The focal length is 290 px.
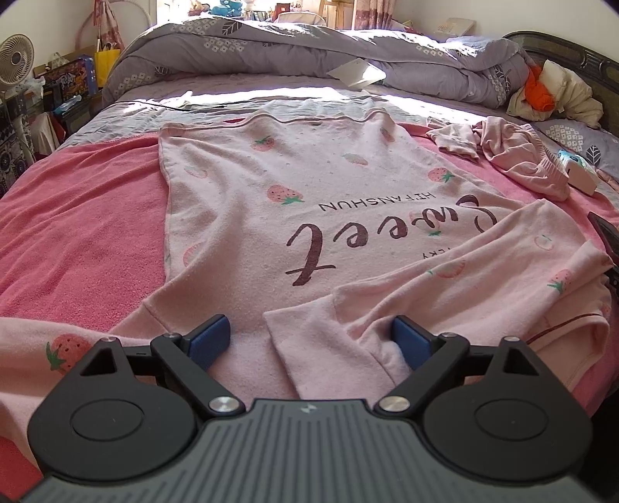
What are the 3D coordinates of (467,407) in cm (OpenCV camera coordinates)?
(3.5, 3.5, 5.1)

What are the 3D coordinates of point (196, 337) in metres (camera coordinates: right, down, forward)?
(-0.048, 0.036, 0.111)

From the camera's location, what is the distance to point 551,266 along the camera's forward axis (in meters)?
0.200

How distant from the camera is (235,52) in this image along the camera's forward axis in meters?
0.748

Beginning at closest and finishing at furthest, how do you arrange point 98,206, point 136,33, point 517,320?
point 517,320
point 98,206
point 136,33

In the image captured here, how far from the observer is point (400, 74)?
835 millimetres

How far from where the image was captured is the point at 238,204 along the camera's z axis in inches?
8.78

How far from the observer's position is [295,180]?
275 millimetres

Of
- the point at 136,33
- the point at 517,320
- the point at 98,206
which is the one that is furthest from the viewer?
the point at 136,33

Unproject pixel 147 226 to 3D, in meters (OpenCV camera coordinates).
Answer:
(-0.138, -0.021, 0.215)

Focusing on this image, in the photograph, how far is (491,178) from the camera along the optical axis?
0.365 meters

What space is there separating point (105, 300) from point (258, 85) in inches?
28.97

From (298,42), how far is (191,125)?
664 mm

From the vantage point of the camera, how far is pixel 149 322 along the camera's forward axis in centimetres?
13.1

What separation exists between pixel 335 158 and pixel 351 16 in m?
2.240

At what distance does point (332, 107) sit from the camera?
562 millimetres

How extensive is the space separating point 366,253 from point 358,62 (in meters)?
0.857

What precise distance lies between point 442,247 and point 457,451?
193 mm

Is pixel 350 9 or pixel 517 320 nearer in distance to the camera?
pixel 517 320

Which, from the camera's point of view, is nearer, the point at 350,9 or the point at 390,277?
the point at 390,277

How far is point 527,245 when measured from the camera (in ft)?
0.704

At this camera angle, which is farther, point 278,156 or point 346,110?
point 346,110

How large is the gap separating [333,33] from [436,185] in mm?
850
